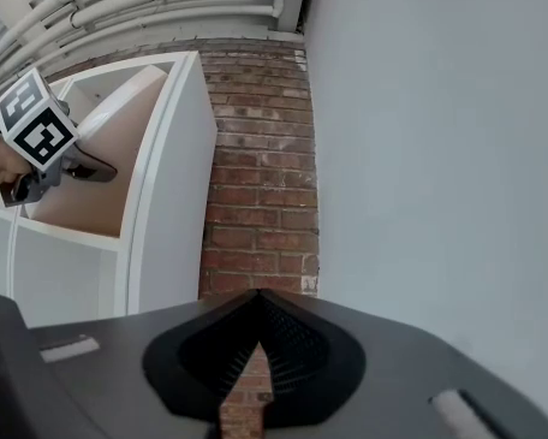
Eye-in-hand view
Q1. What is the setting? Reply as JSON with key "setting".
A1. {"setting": "indoors, by a white shelving unit"}

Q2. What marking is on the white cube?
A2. The white cube has black-and-white square marker patterns on its faces.

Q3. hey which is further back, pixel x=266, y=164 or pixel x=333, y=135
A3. The farther one is pixel x=266, y=164.

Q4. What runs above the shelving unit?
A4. White pipes run above the shelving unit.

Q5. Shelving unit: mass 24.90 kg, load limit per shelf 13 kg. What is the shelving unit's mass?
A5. The shelving unit's mass is 24.90 kg.

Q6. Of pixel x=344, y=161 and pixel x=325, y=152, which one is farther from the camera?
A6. Probably pixel x=325, y=152.

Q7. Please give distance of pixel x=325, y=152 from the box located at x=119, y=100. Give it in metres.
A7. Around 0.479 m, point to point.

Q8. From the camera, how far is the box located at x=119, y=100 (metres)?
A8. 0.188 m from the camera.

